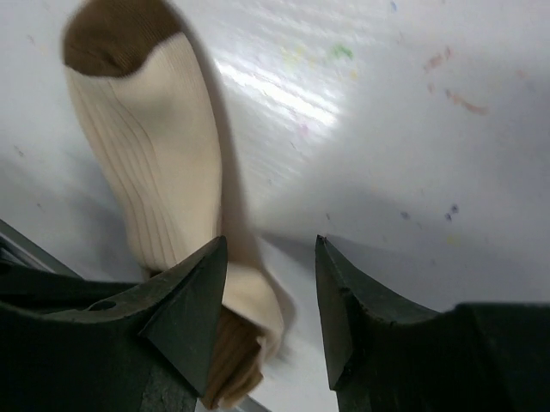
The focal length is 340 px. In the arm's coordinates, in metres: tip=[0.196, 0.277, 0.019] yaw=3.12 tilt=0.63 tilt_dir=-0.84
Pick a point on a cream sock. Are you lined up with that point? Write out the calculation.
Cream sock: at (138, 90)
Going straight down, the gripper lands at: (281, 234)
Error right in the image ≈ -0.060 m
Error up in the image ≈ 0.064 m
Image right, in the arm's axes = (cos(yaw), sin(yaw)) = (cos(3.12), sin(3.12)) = (-1.000, 0.022)
Image up, in the arm's axes = (-sin(yaw), cos(yaw)) = (-0.022, -1.000)
Move = error right × image right + error up × image up = -0.060 × (-1.000, 0.022) + 0.064 × (-0.022, -1.000) = (0.059, -0.065) m
Target = tip + move = (0.196, 0.277) + (0.059, -0.065) = (0.255, 0.212) m
Length of the move = √(0.059² + (-0.065)²) = 0.088 m
Lined up (within 0.02 m)? 0.088 ≥ 0.02, so no
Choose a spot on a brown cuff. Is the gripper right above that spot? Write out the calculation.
Brown cuff: at (112, 36)
Going straight down, the gripper lands at: (281, 234)
Error right in the image ≈ -0.068 m
Error up in the image ≈ 0.085 m
Image right, in the arm's axes = (cos(yaw), sin(yaw)) = (cos(3.12), sin(3.12)) = (-1.000, 0.022)
Image up, in the arm's axes = (-sin(yaw), cos(yaw)) = (-0.022, -1.000)
Move = error right × image right + error up × image up = -0.068 × (-1.000, 0.022) + 0.085 × (-0.022, -1.000) = (0.066, -0.086) m
Target = tip + move = (0.196, 0.277) + (0.066, -0.086) = (0.262, 0.191) m
Length of the move = √(0.066² + (-0.086)²) = 0.108 m
Lined up (within 0.02 m)? 0.108 ≥ 0.02, so no
